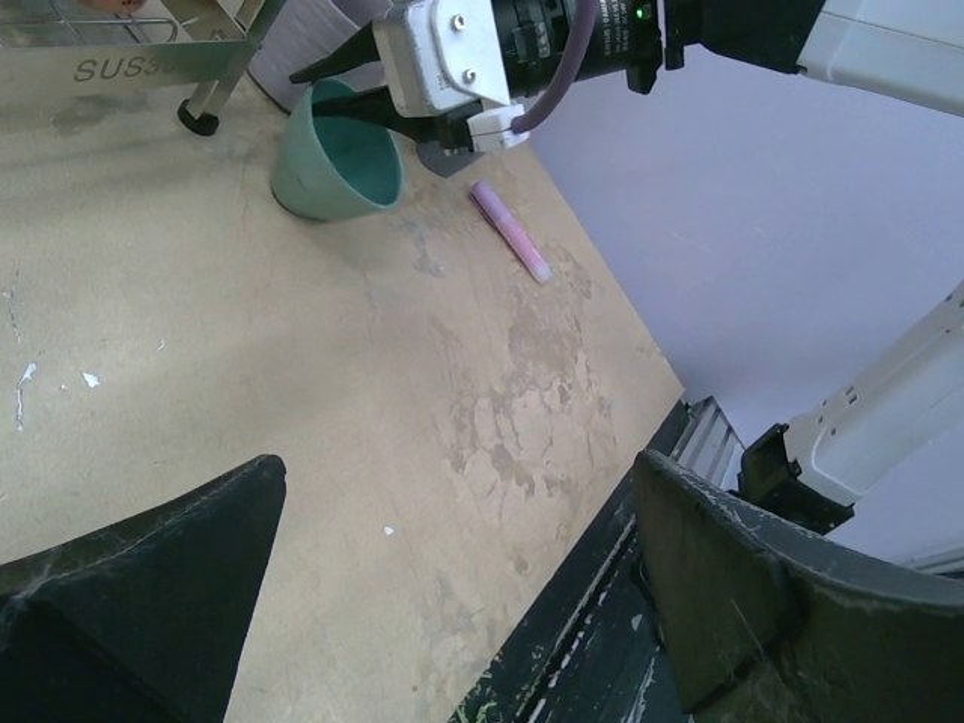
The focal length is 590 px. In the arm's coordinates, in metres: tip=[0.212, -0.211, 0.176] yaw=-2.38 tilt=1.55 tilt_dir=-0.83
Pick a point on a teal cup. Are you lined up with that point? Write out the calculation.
Teal cup: pixel (326, 187)
Going straight down, the gripper lands at: (194, 621)
Offset right in the image ≈ -0.019 m, after correcting for the viewing angle (in raw pixels, the point is right of the landing spot)
Offset up in the image ≈ 0.238 m
Image right, in the arm's axes = (cos(yaw), sin(yaw)) = (cos(-2.38), sin(-2.38)) = (-0.724, -0.690)
Image up, in the arm's axes = (-sin(yaw), cos(yaw)) = (0.690, -0.724)
Move = offset right × image right + offset up × image up = -0.019 × (-0.724, -0.690) + 0.238 × (0.690, -0.724) = (0.178, -0.159) m
Target = tip + move = (0.212, -0.211) + (0.178, -0.159) = (0.390, -0.370) m
Distance to move = √(0.178² + (-0.159)²) = 0.239 m
Lined up (within 0.02 m)? 0.239 ≥ 0.02, so no
